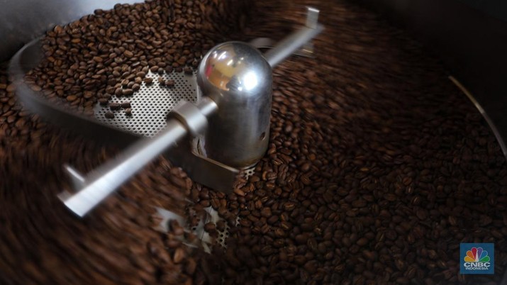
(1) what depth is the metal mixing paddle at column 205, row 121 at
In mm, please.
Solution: 639 millimeters.
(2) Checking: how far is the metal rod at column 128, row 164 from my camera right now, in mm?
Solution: 580 millimeters.
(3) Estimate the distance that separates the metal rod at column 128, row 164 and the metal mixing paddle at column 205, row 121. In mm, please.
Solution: 94 millimeters.
